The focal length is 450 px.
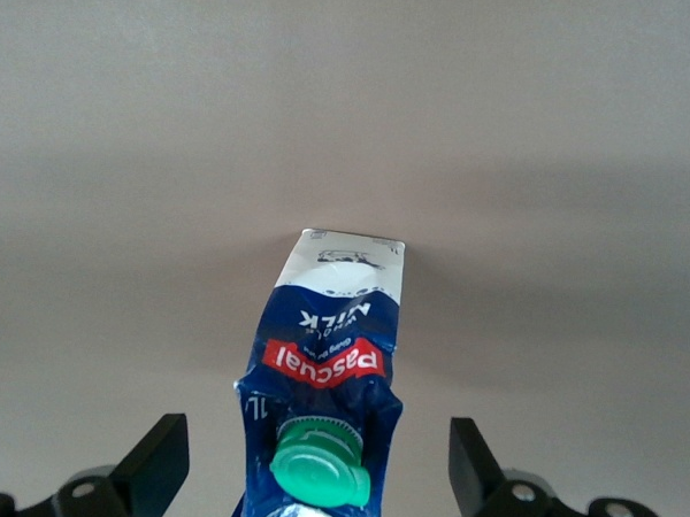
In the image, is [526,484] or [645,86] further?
[645,86]

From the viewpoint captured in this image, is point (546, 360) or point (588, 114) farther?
point (546, 360)

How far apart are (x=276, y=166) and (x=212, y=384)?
0.647 feet

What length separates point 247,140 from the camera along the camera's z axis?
305mm

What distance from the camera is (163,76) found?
0.30 meters

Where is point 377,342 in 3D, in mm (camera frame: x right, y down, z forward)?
(13, 35, 181)

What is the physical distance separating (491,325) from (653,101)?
180 millimetres

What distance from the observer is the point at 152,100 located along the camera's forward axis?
0.992ft

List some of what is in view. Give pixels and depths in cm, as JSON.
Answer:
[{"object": "milk", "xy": [327, 368], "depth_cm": 17.7}]

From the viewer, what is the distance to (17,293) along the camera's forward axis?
36.8cm

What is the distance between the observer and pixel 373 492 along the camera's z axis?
6.00 inches

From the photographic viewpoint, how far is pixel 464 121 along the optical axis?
28.6cm

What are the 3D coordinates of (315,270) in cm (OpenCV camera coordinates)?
(-1.5, 0.6, 23.6)

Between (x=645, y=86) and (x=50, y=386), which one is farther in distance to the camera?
(x=50, y=386)

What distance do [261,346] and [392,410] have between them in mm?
56

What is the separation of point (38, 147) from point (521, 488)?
14.48 inches

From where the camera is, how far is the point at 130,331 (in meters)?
0.37

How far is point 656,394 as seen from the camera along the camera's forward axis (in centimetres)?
34.0
